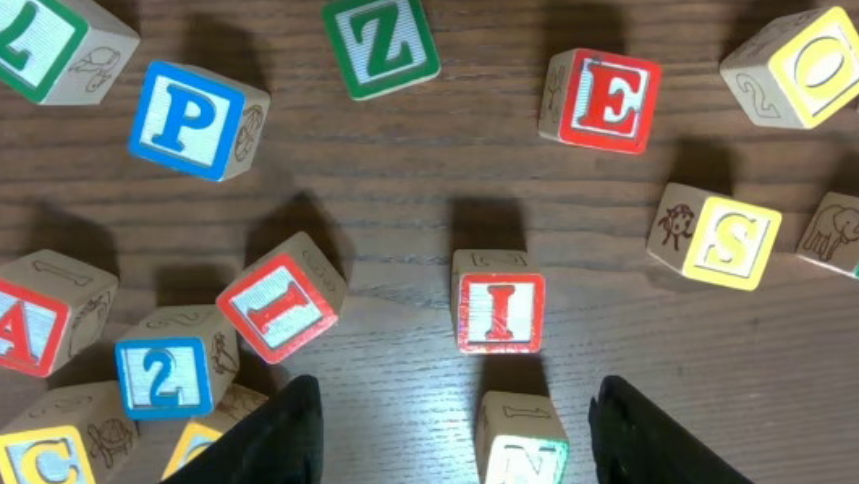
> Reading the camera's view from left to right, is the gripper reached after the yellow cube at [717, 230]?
no
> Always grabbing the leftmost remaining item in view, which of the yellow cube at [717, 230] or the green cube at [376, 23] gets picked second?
the yellow cube
